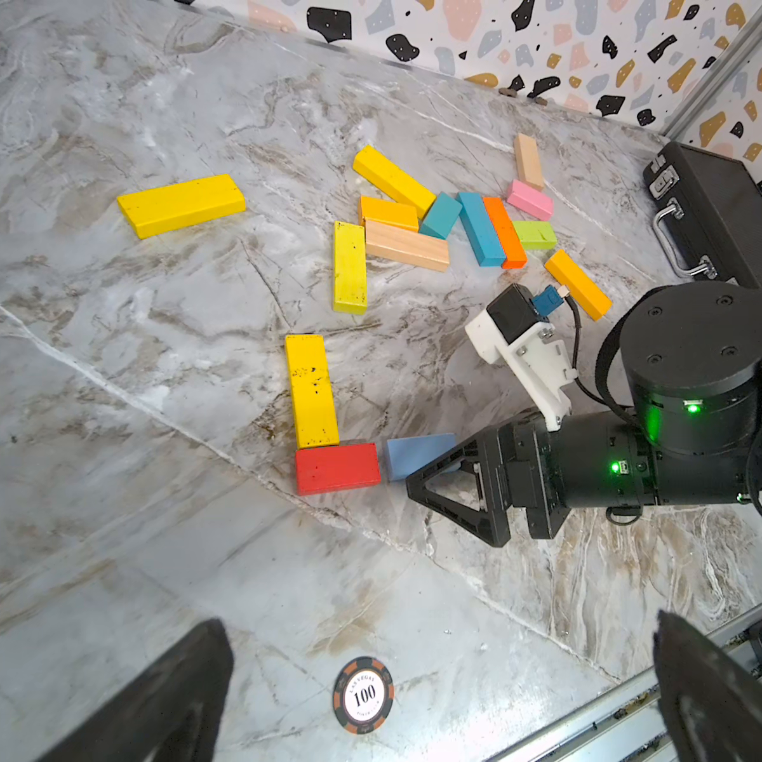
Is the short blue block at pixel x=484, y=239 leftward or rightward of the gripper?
right
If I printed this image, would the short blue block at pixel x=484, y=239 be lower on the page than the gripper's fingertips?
no
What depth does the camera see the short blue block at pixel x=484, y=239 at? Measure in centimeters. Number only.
47.7
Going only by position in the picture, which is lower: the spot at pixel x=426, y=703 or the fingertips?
the spot at pixel x=426, y=703
